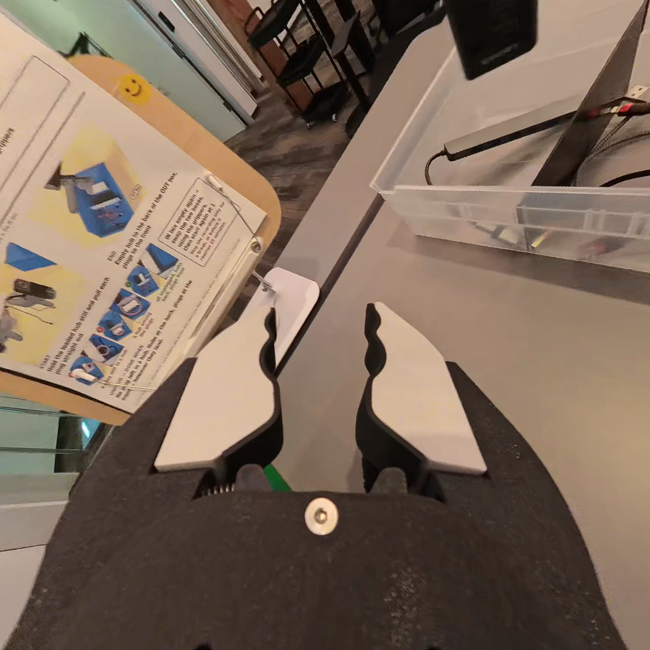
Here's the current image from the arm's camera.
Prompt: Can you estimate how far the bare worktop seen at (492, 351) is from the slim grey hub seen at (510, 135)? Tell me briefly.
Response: About 24.0 centimetres.

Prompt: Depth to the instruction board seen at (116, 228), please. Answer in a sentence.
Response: It's roughly 28.1 centimetres from the lens.

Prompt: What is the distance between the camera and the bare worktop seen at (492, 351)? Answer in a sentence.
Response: The depth is 25.7 centimetres.

